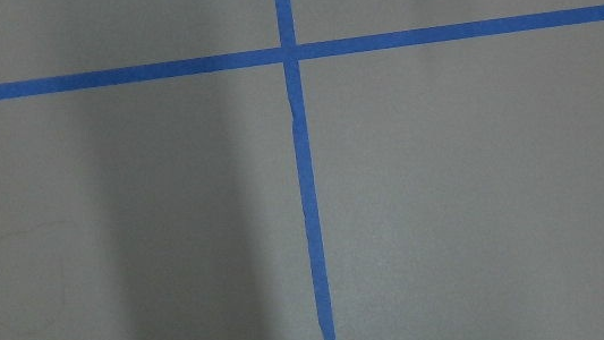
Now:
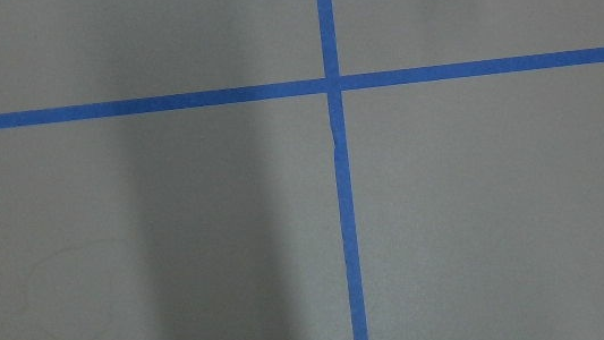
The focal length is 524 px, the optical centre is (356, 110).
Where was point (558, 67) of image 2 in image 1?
[524, 31]
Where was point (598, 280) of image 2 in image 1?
[569, 252]
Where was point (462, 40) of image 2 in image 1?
[424, 4]
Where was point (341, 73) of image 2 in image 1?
[297, 41]
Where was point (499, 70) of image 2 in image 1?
[463, 36]
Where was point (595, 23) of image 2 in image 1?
out of view
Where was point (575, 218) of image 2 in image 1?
[544, 188]
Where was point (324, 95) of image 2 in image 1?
[280, 65]
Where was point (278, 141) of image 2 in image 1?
[234, 113]
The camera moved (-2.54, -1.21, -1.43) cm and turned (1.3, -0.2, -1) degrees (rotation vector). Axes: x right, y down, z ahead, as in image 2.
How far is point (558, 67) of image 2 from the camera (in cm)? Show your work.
In image 1: (524, 31)
Lens distortion: small
Corrected for the turn = (524, 31) rotated by (-1.3, 0.2, 1) degrees = (527, 46)
Shift in x = 527 − 558 = -31 px
Pixels from centre = 527 − 356 = 171 px
Depth = (focal length × move right − pixels from centre × move ahead) / shift = (524 × (-2.54) − 171 × (-1.43)) / (-31) = (-1330.96 − (-244.53)) / (-31) = -1086.43 / (-31) = 35.0 cm
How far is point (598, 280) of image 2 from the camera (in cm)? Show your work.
In image 1: (569, 252)
Lens distortion: small
Corrected for the turn = (569, 252) rotated by (-1.3, 0.2, 1) degrees = (570, 269)
Shift in x = 570 − 598 = -28 px
Pixels from centre = 570 − 356 = 214 px
Depth = (focal length × move right − pixels from centre × move ahead) / shift = (524 × (-2.54) − 214 × (-1.43)) / (-28) = (-1330.96 − (-306.02)) / (-28) = -1024.94 / (-28) = 36.6 cm
